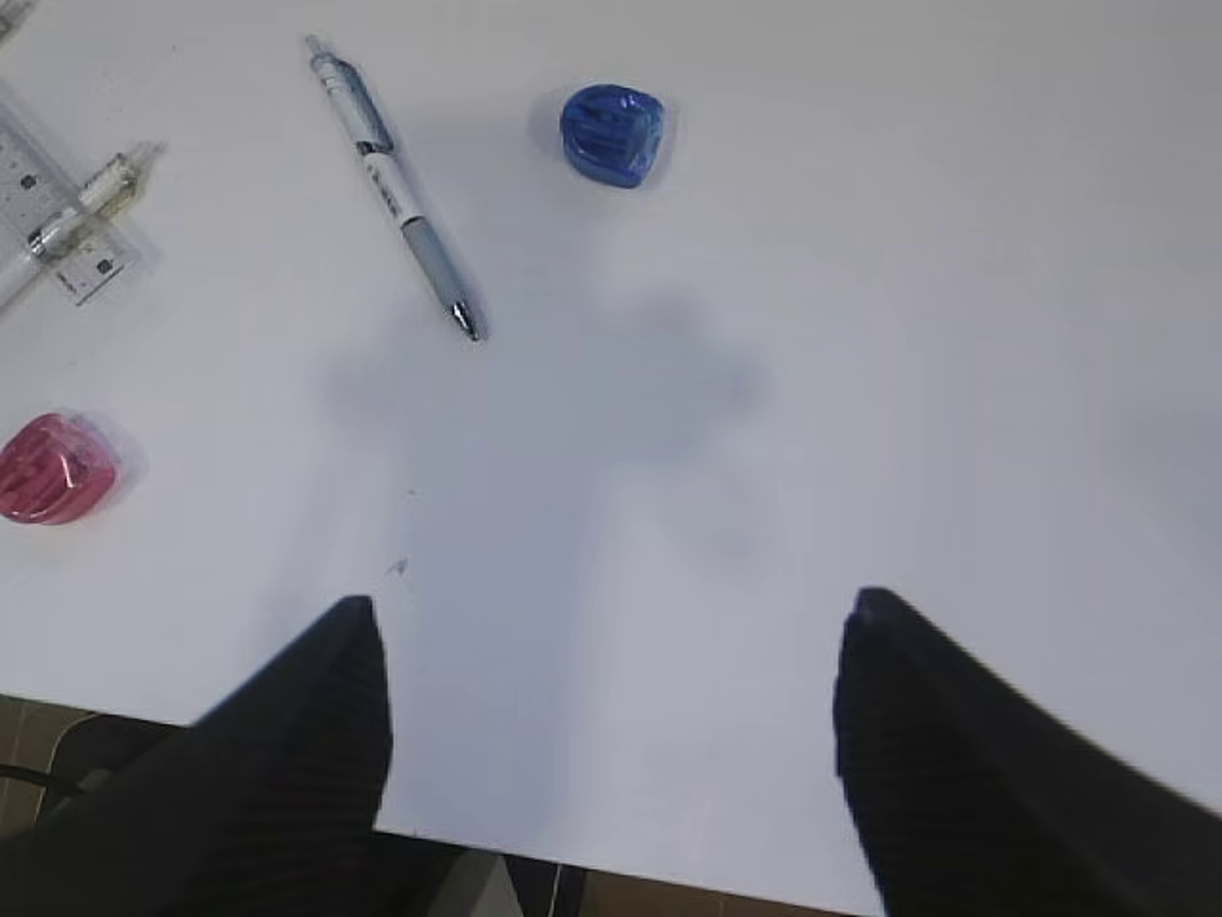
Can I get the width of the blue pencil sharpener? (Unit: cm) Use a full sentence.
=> The blue pencil sharpener has a width of 4.1 centimeters.
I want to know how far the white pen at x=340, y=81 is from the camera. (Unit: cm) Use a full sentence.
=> From the lens, the white pen at x=340, y=81 is about 39.3 centimeters away.
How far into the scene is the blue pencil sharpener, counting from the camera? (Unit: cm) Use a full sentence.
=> The depth of the blue pencil sharpener is 38.3 centimeters.
